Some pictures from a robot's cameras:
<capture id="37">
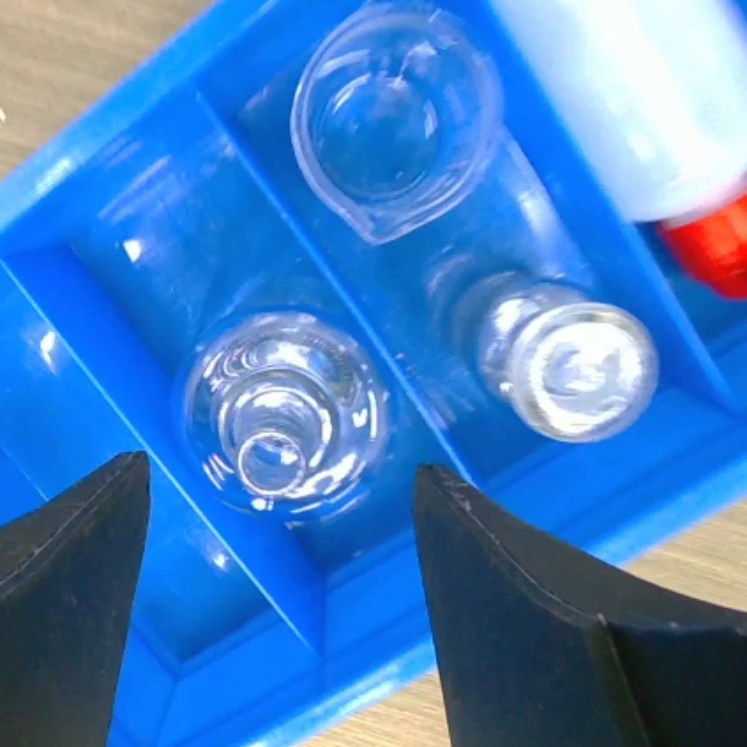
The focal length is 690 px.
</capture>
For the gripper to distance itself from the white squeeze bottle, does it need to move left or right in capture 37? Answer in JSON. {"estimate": "left"}
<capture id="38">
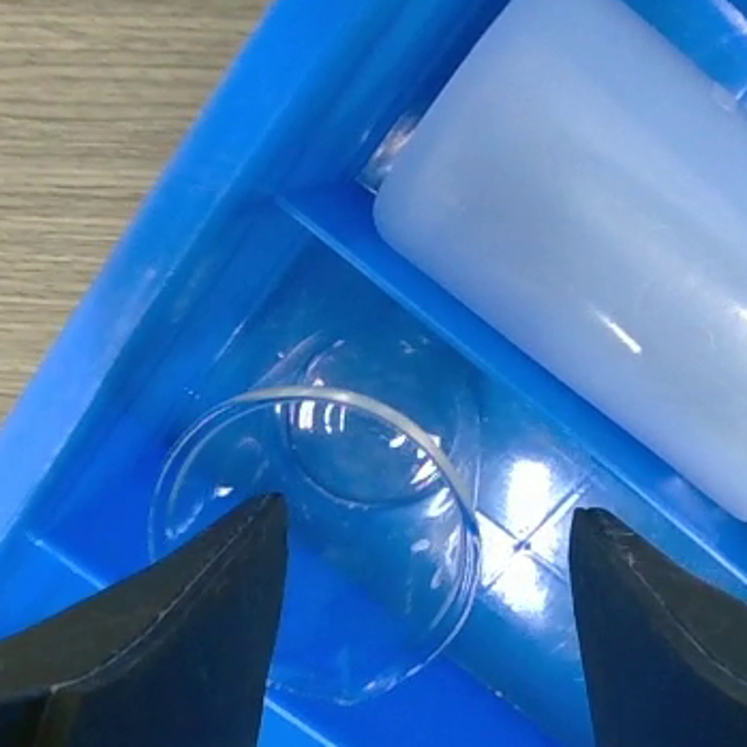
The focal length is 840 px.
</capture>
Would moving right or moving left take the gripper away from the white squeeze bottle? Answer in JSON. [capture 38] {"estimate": "left"}
